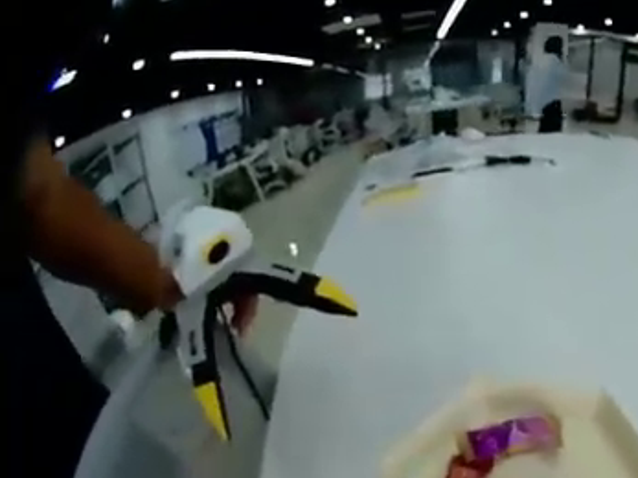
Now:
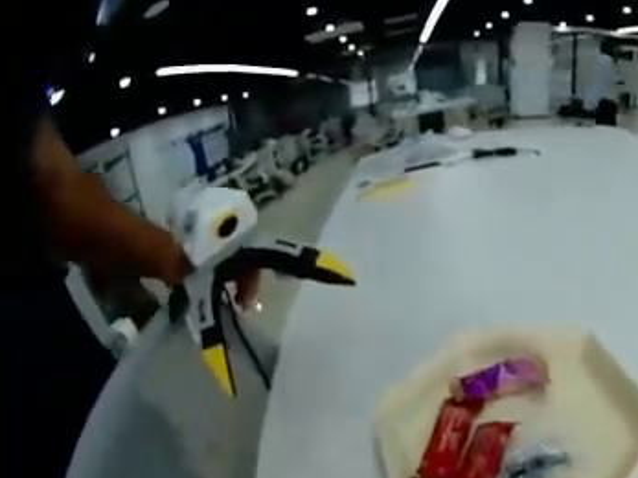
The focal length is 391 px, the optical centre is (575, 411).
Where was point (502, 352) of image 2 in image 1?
[514, 406]
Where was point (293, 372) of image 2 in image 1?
[292, 406]
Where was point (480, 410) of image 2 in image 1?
[490, 471]
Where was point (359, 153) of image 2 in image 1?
[370, 148]
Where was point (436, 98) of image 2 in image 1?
[451, 95]
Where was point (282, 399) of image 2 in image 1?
[281, 437]
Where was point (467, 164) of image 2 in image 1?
[479, 172]
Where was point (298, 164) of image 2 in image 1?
[309, 154]
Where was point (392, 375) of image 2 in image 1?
[397, 421]
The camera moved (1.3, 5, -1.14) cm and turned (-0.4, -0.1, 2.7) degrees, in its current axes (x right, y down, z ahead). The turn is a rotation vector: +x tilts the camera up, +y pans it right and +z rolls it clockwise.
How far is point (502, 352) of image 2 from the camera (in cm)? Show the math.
In image 1: (514, 406)
Lens distortion: small
Corrected for the turn = (514, 406) rotated by (0.4, 0.1, -2.7) degrees = (514, 406)
Parallax in y = 406 − 352 = 54 px
Pixels from centre = 406 − 411 = -5 px
Depth = (focal length × move down − pixels from centre × move ahead) ÷ parallax = (391 × 5 − (-5) × (-1.14)) ÷ 54 = (1955 − 5.7) ÷ 54 = 1949.3 ÷ 54 = 36.1 cm
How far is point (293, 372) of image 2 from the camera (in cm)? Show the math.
In image 1: (292, 406)
Lens distortion: too large to triangulate
Estimated depth ≈ 35.7 cm
